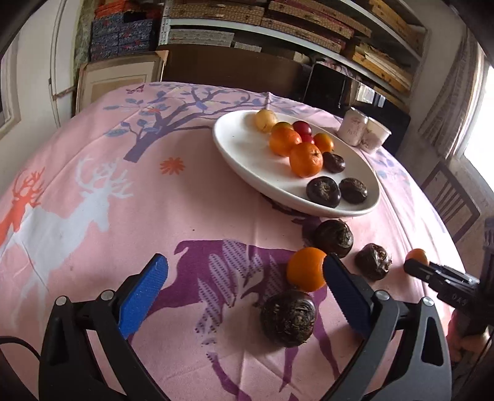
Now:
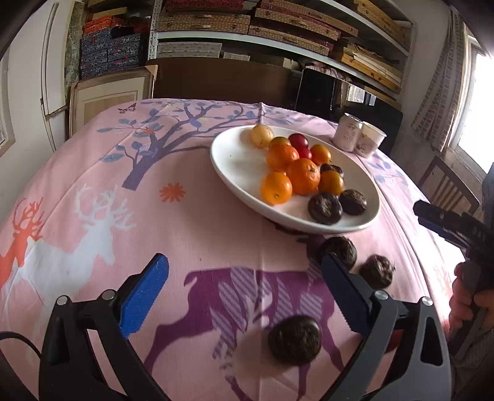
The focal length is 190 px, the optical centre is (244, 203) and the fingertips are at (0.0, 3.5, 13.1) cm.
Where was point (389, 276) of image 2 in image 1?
[385, 267]
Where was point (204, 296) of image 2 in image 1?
[193, 267]
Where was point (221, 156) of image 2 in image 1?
[224, 136]
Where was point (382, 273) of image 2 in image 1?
[378, 262]
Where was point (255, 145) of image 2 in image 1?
[258, 129]
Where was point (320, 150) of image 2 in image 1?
[324, 139]
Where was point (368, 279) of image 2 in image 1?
[363, 267]
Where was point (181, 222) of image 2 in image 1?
[178, 193]
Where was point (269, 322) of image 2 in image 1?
[258, 299]
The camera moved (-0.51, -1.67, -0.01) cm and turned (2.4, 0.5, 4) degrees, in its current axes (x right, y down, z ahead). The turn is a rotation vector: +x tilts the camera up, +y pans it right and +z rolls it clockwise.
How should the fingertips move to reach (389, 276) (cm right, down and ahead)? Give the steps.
Same point in image 1: (385, 267)
Lens distortion: too large to triangulate
Estimated depth ≈ 15.1 cm
Right of the camera ≈ 15.9 cm
Down from the camera ≈ 8.0 cm
Offset = (right, down, depth) − fingertips = (15.9, 8.0, 15.1) − (0.0, 3.5, 13.1) = (15.9, 4.5, 2.0) cm
Is that point where the fingertips would close? no
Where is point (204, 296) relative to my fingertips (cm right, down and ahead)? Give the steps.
Same point in image 1: (193, 267)
Lens distortion: too large to triangulate
Estimated depth ≈ 13.8 cm
Right of the camera ≈ -3.2 cm
Down from the camera ≈ 7.6 cm
Offset = (right, down, depth) − fingertips = (-3.2, 7.6, 13.8) − (0.0, 3.5, 13.1) = (-3.2, 4.1, 0.7) cm
Is that point where the fingertips would close? no
